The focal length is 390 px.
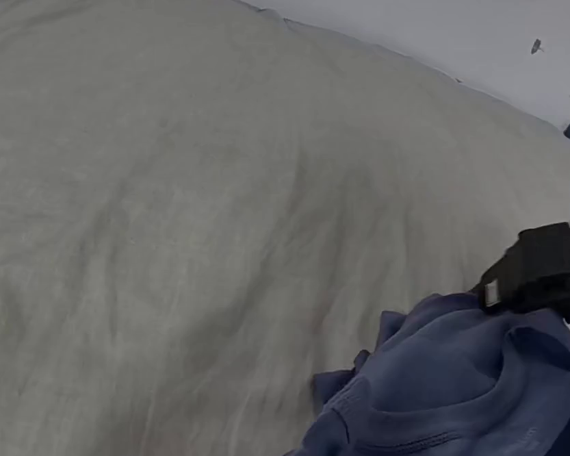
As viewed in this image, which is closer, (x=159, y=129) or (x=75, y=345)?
(x=75, y=345)

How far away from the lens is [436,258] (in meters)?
0.294

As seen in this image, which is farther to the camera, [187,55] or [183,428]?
[187,55]

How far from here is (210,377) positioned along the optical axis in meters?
0.183

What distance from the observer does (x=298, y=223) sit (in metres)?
0.282

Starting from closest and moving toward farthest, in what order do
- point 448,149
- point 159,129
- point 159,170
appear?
point 159,170
point 159,129
point 448,149

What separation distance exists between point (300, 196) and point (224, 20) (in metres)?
0.534

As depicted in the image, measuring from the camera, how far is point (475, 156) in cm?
48.7

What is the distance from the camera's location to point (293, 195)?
0.999ft

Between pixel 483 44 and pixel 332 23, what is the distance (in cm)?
38.9

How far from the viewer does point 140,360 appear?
0.591 ft

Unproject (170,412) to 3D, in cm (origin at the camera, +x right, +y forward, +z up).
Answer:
(-5.6, 16.5, -8.4)

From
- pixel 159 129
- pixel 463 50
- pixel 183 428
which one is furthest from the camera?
pixel 463 50

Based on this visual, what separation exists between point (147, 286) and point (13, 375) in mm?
89

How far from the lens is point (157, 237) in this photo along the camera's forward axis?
0.240 meters

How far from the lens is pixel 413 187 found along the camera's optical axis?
1.203ft

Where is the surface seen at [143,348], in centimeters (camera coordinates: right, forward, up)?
(-7.4, 18.6, -5.9)

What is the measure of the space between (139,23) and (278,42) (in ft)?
0.767

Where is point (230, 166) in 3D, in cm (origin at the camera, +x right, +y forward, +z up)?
(-4.4, 31.3, 5.0)

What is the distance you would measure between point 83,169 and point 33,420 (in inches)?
7.29

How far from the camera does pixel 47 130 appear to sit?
0.299m

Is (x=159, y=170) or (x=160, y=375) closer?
(x=160, y=375)

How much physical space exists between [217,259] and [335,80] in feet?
1.319
